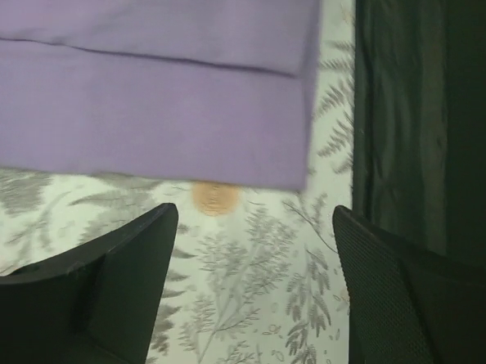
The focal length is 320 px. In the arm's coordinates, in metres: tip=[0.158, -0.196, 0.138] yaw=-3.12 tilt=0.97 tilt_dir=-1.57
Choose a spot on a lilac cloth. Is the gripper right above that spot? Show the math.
Lilac cloth: at (178, 76)
Where the gripper would land: (250, 207)
Error right in the picture: about -0.061 m
Error up in the picture: about 0.109 m
Picture right, in the arm's axes = (cos(yaw), sin(yaw)) = (cos(-3.12), sin(-3.12)) = (-1.000, -0.022)
Picture up, in the arm's axes = (-sin(yaw), cos(yaw)) = (0.022, -1.000)
Move = error right * picture right + error up * picture up = -0.061 * (-1.000, -0.022) + 0.109 * (0.022, -1.000) = (0.063, -0.108) m
New position = tip + move = (0.158, -0.196) + (0.063, -0.108) = (0.221, -0.304) m
Distance to move = sqrt(0.063^2 + (-0.108)^2) = 0.125 m
Lined up (within 0.02 m)? 0.125 >= 0.02, so no
